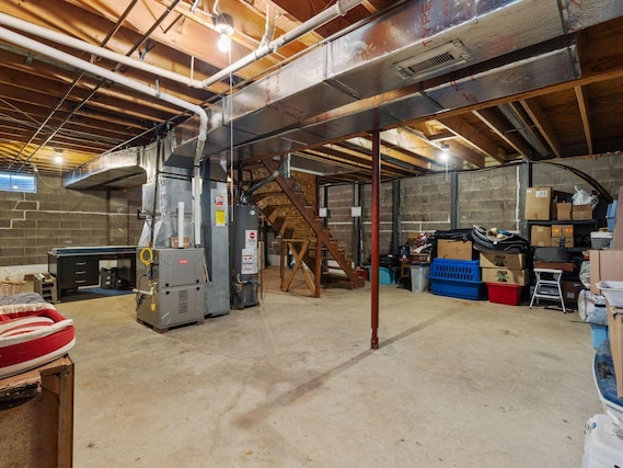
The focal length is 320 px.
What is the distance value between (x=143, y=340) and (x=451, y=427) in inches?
118

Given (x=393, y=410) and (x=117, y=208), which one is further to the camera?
(x=117, y=208)

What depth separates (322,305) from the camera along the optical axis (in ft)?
16.1

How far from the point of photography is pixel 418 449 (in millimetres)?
1692

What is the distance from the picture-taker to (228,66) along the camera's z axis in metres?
2.50

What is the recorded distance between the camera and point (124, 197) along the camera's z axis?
8.43m

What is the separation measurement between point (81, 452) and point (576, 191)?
6551mm

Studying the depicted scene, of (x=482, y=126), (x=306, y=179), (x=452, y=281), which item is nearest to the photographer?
(x=482, y=126)

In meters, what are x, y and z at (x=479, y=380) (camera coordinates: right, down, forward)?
(1.30, 1.14, 2.45)

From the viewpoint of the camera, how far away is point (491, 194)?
592 cm

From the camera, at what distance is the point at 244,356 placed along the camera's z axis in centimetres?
293

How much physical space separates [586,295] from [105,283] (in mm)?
7561

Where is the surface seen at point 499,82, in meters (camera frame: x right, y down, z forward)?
(1.16, -0.93, 1.93)

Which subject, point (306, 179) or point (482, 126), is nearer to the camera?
point (482, 126)

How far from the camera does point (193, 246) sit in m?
4.07

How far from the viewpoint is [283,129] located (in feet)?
10.5

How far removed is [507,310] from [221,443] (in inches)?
170

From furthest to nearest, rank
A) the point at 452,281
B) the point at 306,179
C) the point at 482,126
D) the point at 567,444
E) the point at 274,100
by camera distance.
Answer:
the point at 306,179 > the point at 452,281 > the point at 482,126 > the point at 274,100 > the point at 567,444

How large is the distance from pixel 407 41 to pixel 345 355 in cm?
248

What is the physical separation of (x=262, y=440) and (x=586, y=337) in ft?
11.9

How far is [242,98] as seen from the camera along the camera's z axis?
271cm

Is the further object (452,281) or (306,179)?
(306,179)

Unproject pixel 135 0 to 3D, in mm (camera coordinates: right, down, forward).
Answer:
(-959, -1271, 1765)
